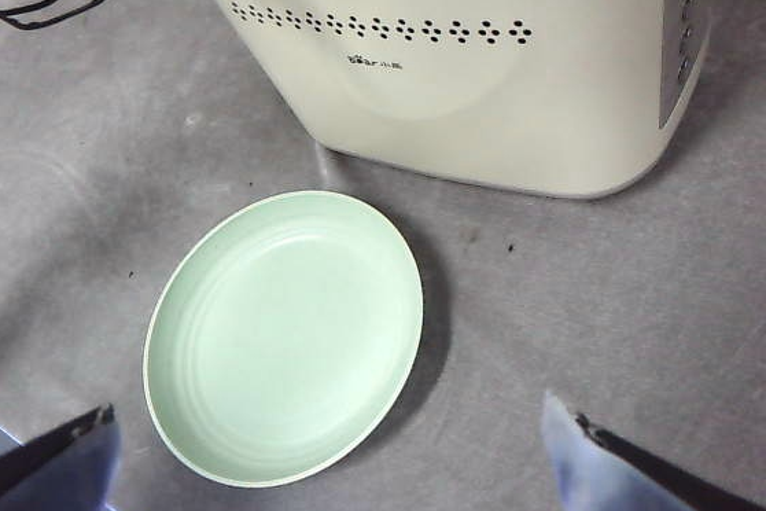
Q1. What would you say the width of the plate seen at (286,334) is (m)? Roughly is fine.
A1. Around 0.20 meters

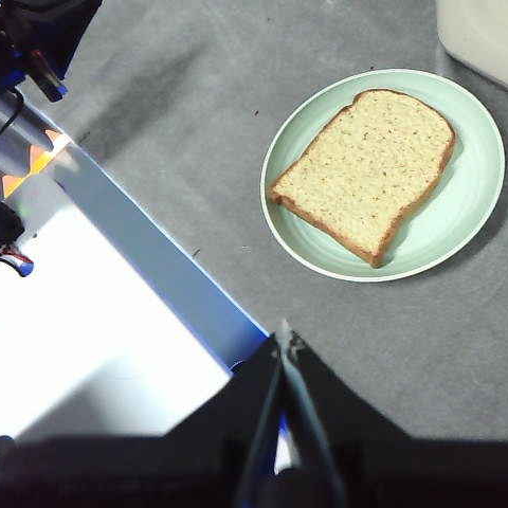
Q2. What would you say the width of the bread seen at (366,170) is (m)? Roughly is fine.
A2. Around 0.11 meters

